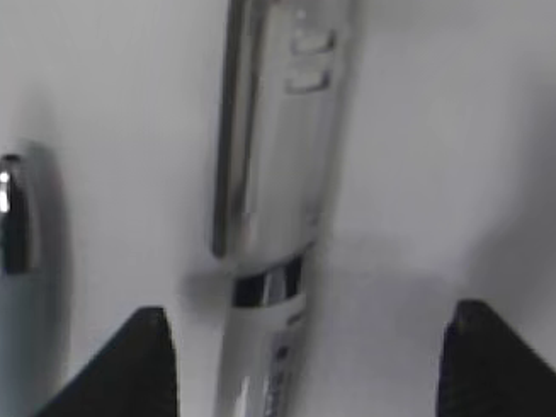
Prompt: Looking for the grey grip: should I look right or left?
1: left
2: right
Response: 1

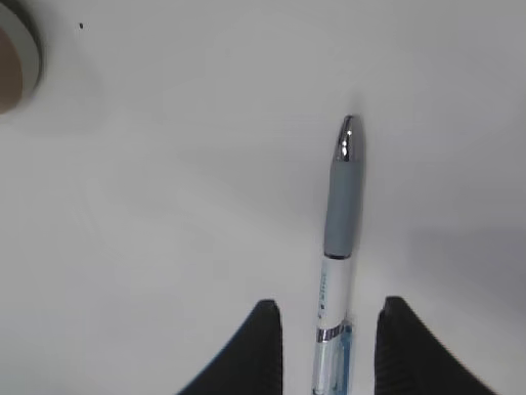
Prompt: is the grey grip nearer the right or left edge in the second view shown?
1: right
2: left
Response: 1

